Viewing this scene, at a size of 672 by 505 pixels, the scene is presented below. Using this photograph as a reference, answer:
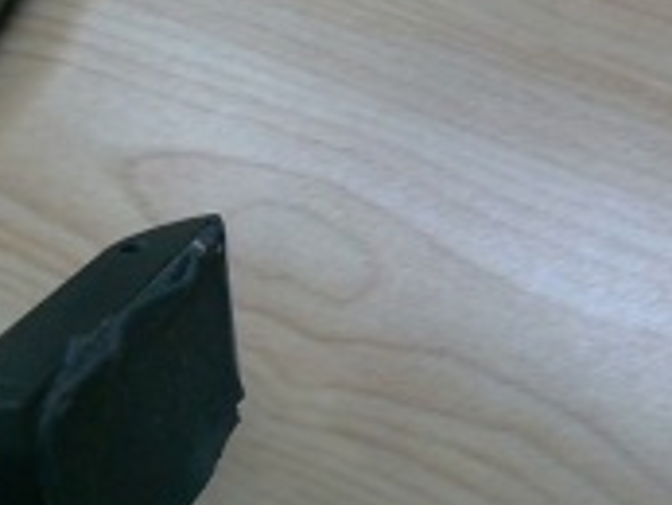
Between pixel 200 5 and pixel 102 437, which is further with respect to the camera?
pixel 200 5

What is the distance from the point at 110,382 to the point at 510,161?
0.245 ft

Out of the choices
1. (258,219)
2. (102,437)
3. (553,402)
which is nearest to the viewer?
(102,437)

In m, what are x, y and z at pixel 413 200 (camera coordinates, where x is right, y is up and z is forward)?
(0.012, 0.008, 0.129)

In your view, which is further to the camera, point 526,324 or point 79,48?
point 79,48

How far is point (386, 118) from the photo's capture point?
13.5cm

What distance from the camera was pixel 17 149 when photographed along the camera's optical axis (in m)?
0.149

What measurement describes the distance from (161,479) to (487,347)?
0.053 meters

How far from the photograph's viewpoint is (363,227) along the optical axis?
0.130 m

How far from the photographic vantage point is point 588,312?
0.117 m

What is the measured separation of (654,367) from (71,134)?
0.099 m

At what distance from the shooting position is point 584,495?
109mm

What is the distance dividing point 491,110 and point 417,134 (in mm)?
12

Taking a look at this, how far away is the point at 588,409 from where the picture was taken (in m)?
0.112

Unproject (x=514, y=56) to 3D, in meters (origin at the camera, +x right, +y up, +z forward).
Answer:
(0.029, 0.032, 0.134)

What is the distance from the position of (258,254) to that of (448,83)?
0.132ft

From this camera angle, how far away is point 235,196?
13.7 centimetres

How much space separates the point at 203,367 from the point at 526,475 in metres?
0.049

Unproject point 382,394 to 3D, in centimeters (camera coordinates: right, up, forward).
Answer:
(0.7, -2.0, 12.0)

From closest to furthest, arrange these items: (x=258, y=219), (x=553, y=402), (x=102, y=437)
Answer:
(x=102, y=437)
(x=553, y=402)
(x=258, y=219)

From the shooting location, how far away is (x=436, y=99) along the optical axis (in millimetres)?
134

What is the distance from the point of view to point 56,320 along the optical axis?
7.5 cm

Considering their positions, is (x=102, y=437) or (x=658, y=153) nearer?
(x=102, y=437)
